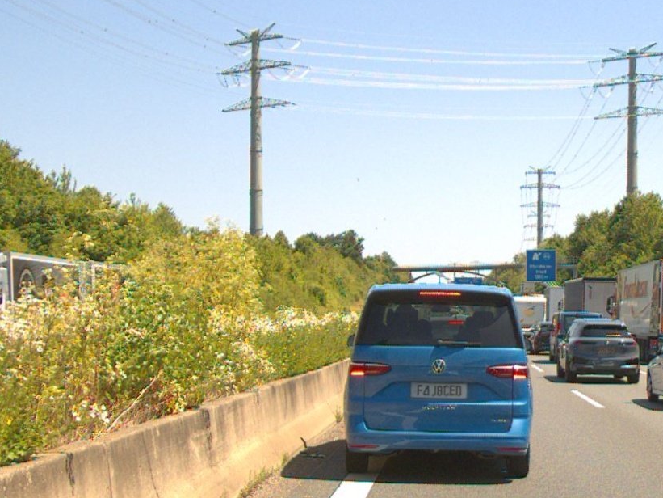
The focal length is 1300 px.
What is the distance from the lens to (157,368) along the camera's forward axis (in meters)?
9.92

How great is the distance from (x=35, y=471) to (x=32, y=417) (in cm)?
34

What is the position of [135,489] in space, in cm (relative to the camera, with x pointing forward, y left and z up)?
(829, 122, -144)

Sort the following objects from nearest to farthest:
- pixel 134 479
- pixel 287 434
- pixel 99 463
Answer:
pixel 99 463
pixel 134 479
pixel 287 434

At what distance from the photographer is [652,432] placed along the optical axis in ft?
61.3

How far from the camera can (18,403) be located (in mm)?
7258

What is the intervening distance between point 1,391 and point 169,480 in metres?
2.53

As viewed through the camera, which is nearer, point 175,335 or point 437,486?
point 175,335

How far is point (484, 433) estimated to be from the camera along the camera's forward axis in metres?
12.4

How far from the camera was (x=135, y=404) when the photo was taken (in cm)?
959

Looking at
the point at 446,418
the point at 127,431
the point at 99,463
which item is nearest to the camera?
the point at 99,463

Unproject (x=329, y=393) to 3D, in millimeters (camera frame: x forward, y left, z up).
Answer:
(19999, 35, -2107)

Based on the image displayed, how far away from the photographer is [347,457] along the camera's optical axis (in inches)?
583

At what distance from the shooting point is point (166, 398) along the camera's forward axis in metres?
9.88

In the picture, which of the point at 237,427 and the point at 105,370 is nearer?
the point at 105,370

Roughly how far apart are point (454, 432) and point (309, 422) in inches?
183

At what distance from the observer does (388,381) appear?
12510 mm

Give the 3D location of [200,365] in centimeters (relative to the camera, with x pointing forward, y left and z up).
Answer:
(1096, 108, -93)

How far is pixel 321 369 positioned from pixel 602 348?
16711mm

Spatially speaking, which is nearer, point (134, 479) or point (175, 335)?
point (134, 479)

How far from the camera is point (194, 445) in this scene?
1006 centimetres

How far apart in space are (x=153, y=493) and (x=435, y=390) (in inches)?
173

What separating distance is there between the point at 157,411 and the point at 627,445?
8633 millimetres
